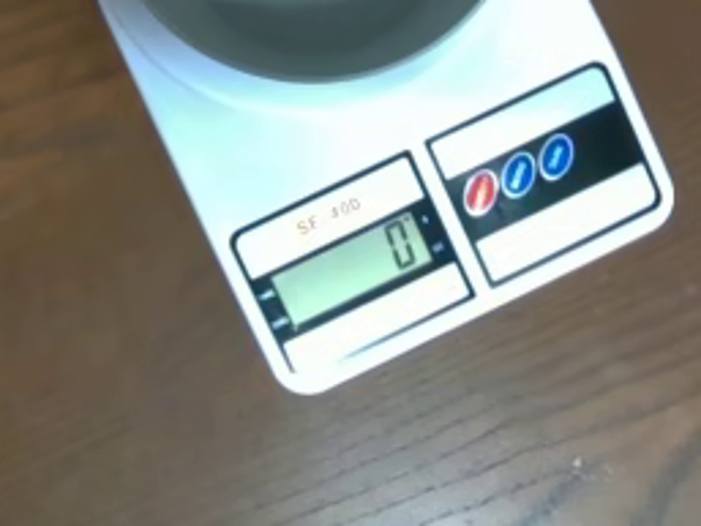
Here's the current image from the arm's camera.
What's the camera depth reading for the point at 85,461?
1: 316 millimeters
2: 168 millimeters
1: 316 millimeters

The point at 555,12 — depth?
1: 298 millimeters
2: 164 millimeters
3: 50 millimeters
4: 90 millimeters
1: 298 millimeters

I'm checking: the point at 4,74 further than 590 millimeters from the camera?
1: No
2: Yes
1: No

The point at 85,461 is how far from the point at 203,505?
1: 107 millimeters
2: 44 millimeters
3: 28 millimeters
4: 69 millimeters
2: 44 millimeters

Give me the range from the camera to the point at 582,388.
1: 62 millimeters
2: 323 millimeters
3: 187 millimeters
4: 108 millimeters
2: 323 millimeters

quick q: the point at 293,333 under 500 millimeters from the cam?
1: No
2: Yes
2: Yes

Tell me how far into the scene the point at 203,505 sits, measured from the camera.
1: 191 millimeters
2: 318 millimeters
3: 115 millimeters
2: 318 millimeters

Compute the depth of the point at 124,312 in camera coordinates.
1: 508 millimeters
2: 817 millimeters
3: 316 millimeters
3: 316 millimeters

